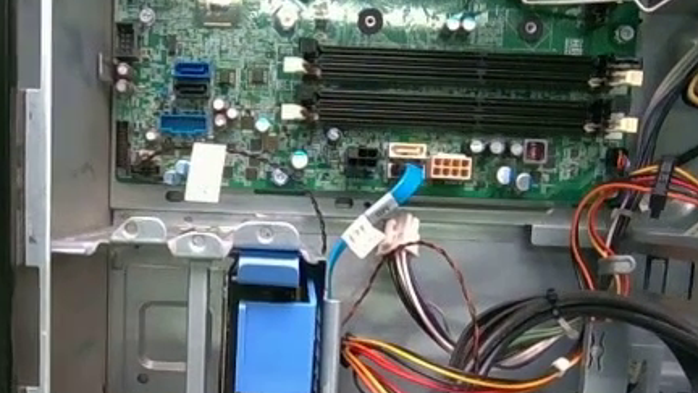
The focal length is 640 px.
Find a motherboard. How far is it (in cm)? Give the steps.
Pixel: (328, 26)
Edge pixels: (114, 24), (636, 42)
Size in the image = √((636 - 114)² + (42 - 24)²) = 522 px
Actual size ≈ 24.1 cm
Distance = focal length × actual size / size in the image = 640 × 24.1 / 522 = 29.5 cm
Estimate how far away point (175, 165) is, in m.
0.30
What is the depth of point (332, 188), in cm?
30.5
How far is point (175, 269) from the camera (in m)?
0.33
